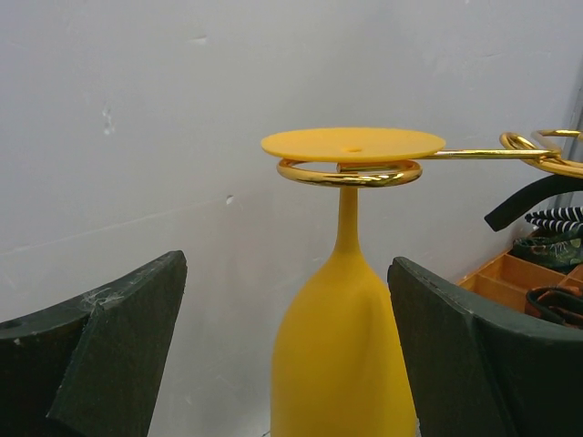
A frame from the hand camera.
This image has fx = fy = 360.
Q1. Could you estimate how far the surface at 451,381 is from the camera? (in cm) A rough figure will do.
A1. 9 cm from the camera.

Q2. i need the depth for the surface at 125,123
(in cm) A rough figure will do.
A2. 20 cm from the camera.

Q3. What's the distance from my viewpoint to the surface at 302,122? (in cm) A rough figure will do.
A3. About 27 cm from the camera.

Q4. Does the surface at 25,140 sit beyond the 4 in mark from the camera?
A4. yes

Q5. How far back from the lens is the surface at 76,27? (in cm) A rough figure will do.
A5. Around 17 cm.

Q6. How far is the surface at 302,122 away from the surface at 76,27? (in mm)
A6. Around 152 mm.

